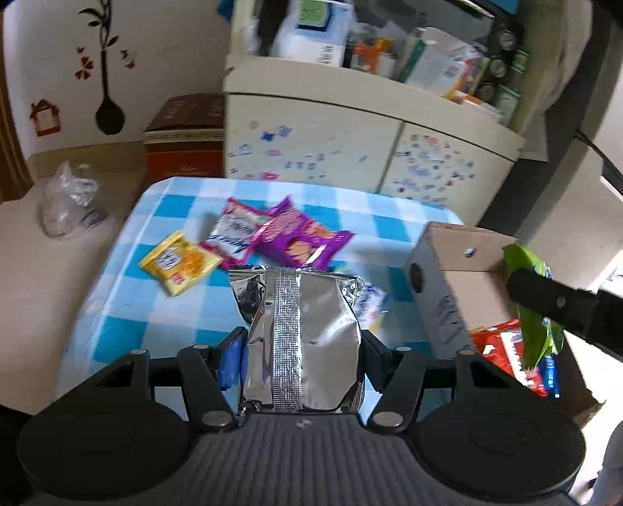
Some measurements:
depth of the foil packet near (x=302, y=335)
Give it in mm. Digits only.
Answer:
116
Taking depth into account, what's the distance between the cabinet near (x=351, y=129) and the foil packet near (x=302, y=335) (mm)? Digits only.
Answer:
376
So how far away from us is point (x=245, y=292) in this picture (mm)? Digits only.
Answer:
142
Given the desk near (x=117, y=311) and point (x=102, y=153), return the one closer to the camera.
Answer:
desk near (x=117, y=311)
From where this photo was taken, how far away is the worktop near (x=129, y=249) (mm)? Digits only.
Answer:
324
Which is nearer in depth, the cabinet near (x=351, y=129) or point (x=285, y=40)?
Answer:
point (x=285, y=40)
How far is the desk near (x=117, y=311) located from point (x=250, y=61) (mm)? Digits only.
Answer:
353
Looking at this photo, would you say point (x=470, y=52) is nearer to the camera than point (x=199, y=124)? Answer yes or no.
Answer:
yes
